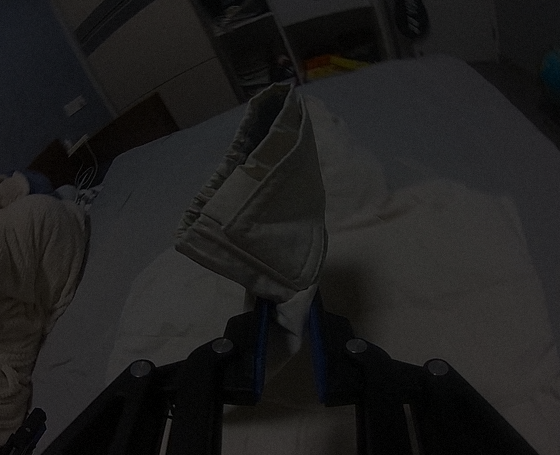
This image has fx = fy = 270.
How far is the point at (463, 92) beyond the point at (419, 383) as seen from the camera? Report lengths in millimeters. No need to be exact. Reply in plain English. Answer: Subtracting the depth of the point at (419, 383) from that of the point at (463, 92) gives 412 mm.
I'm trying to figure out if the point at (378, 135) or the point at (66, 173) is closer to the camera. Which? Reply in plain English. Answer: When the point at (378, 135) and the point at (66, 173) are compared by distance to the camera, the closer is the point at (378, 135).
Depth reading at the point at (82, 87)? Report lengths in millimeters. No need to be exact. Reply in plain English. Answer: The point at (82, 87) appears at a camera distance of 1279 mm.
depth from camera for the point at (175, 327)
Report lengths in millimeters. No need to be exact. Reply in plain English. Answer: The distance from the camera to the point at (175, 327) is 287 mm.
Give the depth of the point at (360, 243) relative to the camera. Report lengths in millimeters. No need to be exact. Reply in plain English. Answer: From where the picture was taken, the point at (360, 243) is about 275 mm away.
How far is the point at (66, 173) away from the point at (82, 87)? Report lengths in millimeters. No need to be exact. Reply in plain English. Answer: Measured point to point, the point at (66, 173) and the point at (82, 87) are 689 mm apart.
